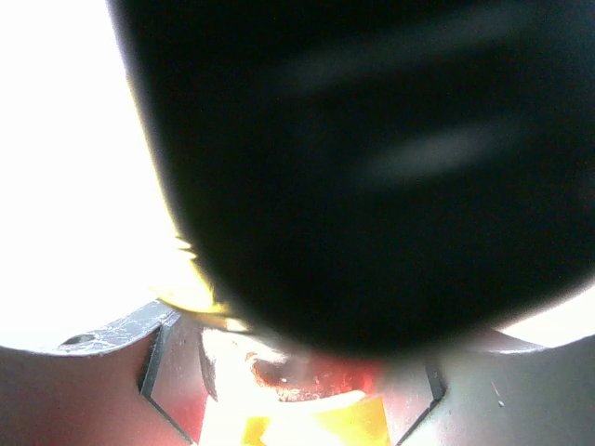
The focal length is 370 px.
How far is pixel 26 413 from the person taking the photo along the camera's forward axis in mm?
29

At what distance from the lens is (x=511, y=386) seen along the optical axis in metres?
0.03

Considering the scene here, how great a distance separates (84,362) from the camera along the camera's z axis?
0.03 metres

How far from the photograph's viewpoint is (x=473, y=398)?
0.097 feet

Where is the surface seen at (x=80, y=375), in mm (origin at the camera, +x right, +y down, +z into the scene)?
(-18, 13, 31)

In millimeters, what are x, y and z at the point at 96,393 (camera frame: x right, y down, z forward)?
(-17, 14, 30)

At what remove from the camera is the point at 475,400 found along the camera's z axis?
1.17 inches

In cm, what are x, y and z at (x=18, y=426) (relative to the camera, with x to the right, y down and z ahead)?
(-2.2, 1.6, 2.9)

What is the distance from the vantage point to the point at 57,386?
0.03 meters

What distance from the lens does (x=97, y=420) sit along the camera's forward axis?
29mm

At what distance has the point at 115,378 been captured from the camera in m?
0.03

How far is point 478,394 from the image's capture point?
0.03 meters
